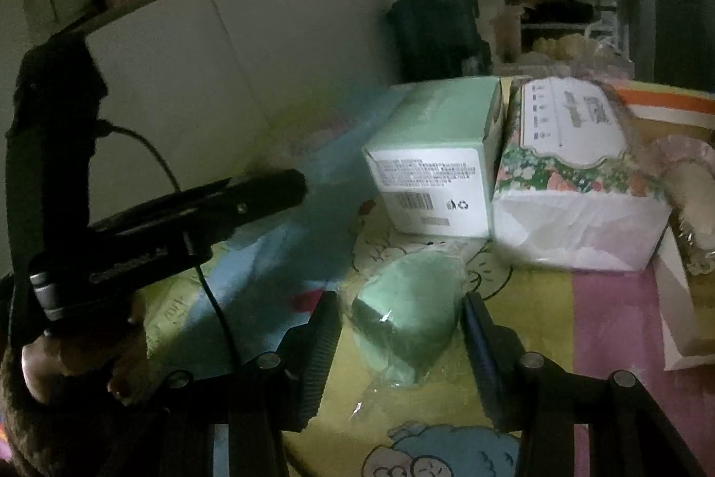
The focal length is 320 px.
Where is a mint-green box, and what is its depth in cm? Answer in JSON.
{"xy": [436, 169], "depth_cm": 15.6}
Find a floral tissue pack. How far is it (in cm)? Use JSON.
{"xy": [570, 173], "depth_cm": 12.1}
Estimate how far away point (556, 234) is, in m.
0.133
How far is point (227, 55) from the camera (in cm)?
35.2
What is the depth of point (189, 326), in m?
0.187
